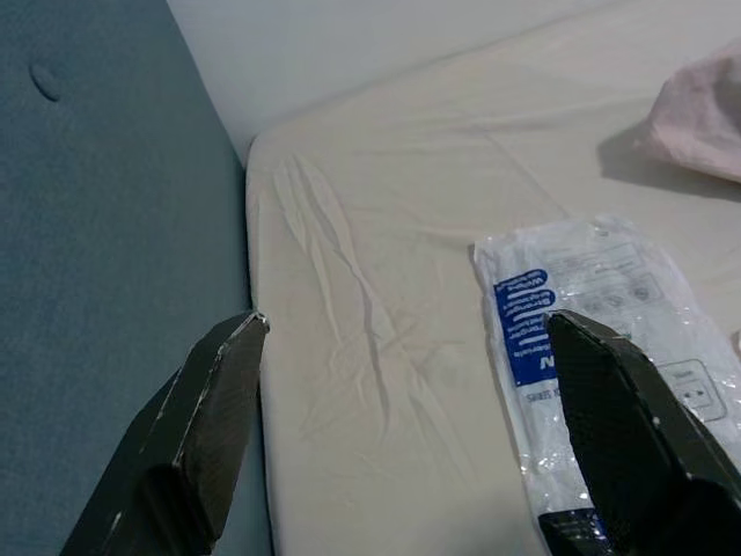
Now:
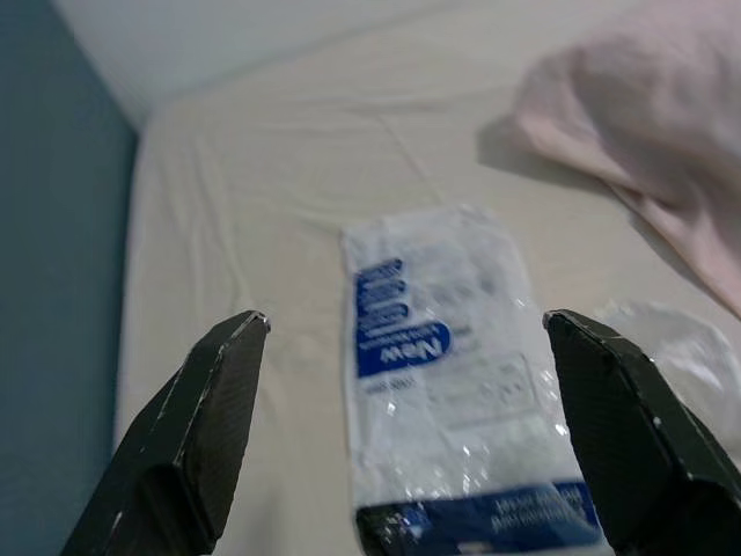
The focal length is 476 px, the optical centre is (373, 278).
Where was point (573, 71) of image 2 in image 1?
[715, 82]
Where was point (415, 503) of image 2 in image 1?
hidden
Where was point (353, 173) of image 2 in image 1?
[471, 189]
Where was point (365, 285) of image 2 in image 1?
[509, 296]
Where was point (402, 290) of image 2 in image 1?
[551, 299]
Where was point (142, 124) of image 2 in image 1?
[244, 150]
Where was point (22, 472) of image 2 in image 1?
hidden
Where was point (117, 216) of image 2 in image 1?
[238, 233]
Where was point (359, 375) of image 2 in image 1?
[517, 383]
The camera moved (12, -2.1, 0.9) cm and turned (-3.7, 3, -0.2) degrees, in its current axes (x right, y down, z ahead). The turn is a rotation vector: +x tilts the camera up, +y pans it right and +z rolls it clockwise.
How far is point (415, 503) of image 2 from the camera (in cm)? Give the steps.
Same point in image 1: hidden, so can't triangulate
Estimated depth ≈ 36.0 cm
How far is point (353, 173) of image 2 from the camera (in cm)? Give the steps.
Same point in image 1: (471, 189)
Lens distortion: small
With the camera's turn undone = (471, 189) rotated by (3.7, -3, 0.2) degrees = (447, 158)
Disparity in x = 447 − 353 = 94 px
Pixels from centre = 447 − 373 = 74 px
Depth = (focal length × move right − pixels from centre × move ahead) / disparity = (476 × 12 − 74 × 0.9) / 94 = (5712 − 66.6) / 94 = 5645.4 / 94 = 60.1 cm
